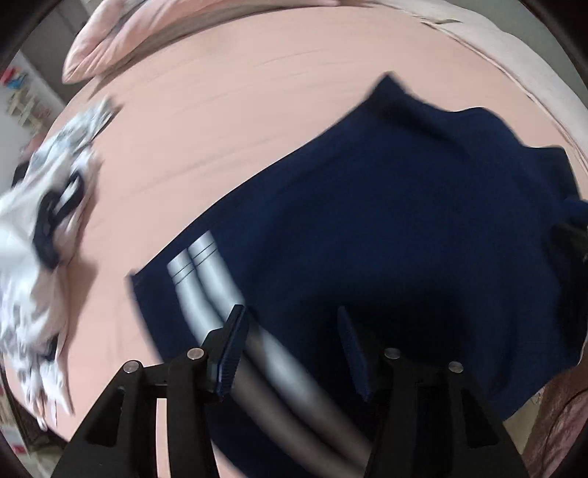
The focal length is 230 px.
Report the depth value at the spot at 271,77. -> The depth is 36.6 cm.
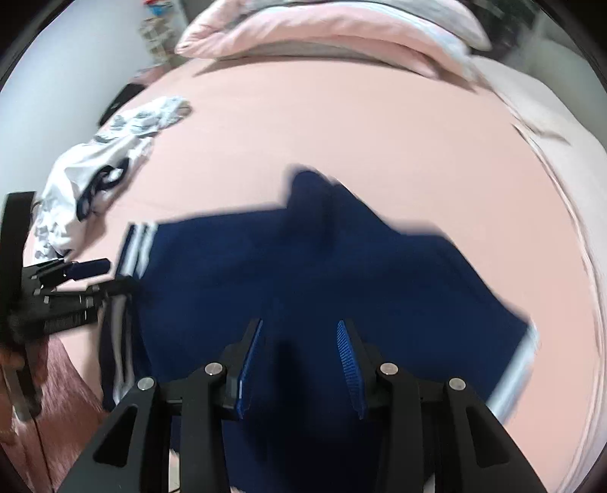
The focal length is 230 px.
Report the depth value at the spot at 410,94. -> The depth is 26.5 cm.
